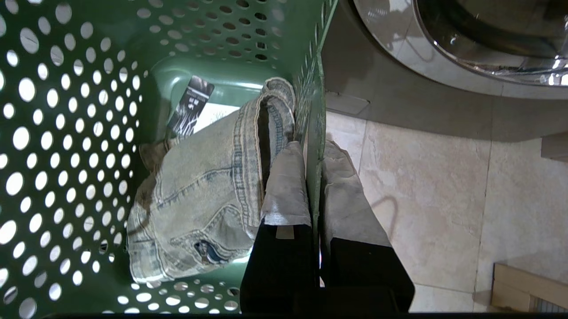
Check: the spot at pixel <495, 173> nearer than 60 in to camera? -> Yes
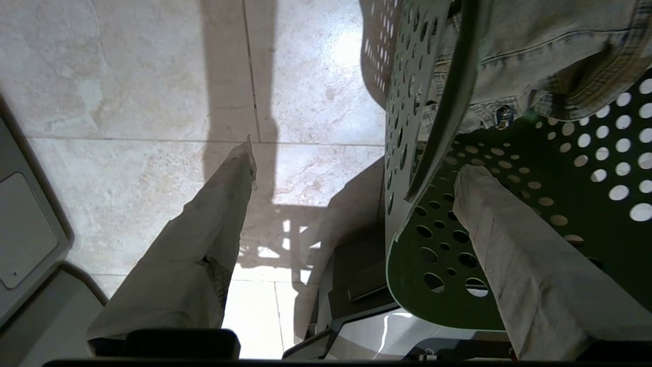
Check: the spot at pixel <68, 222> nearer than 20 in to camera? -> No
